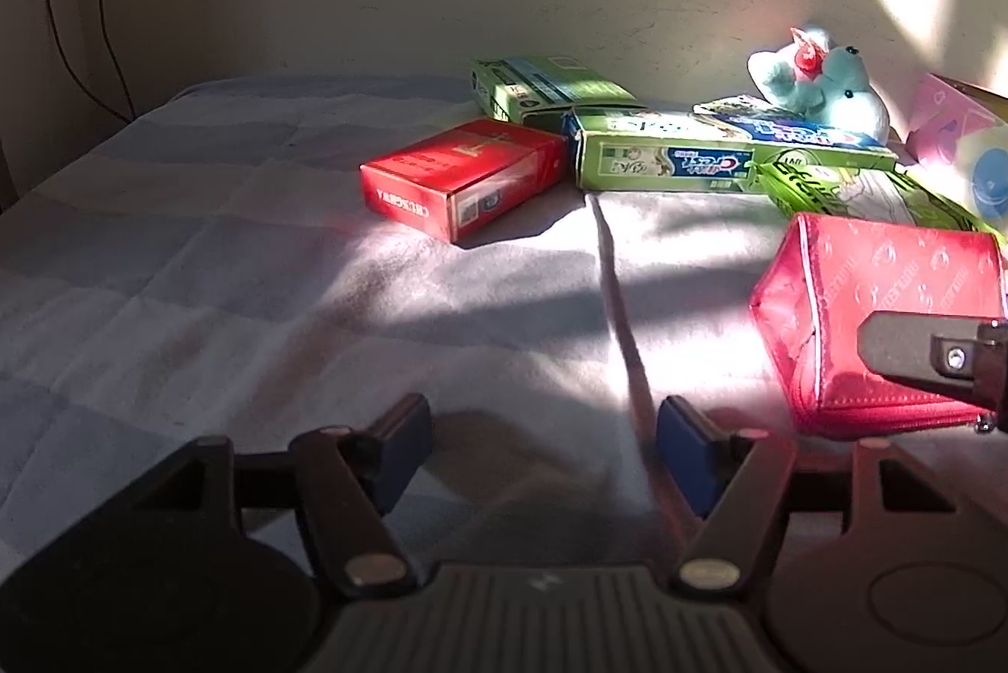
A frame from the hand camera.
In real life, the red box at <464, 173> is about ninety-five millimetres long.
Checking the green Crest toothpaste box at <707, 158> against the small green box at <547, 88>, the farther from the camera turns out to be the small green box.
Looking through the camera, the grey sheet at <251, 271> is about two hundred thirteen millimetres away.
